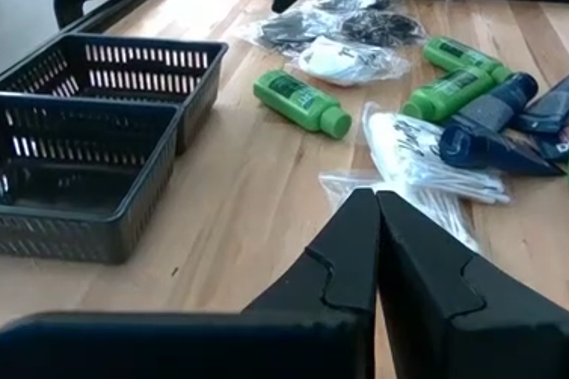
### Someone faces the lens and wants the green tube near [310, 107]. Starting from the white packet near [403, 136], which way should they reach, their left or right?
Right.

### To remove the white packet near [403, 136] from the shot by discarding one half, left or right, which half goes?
Right.

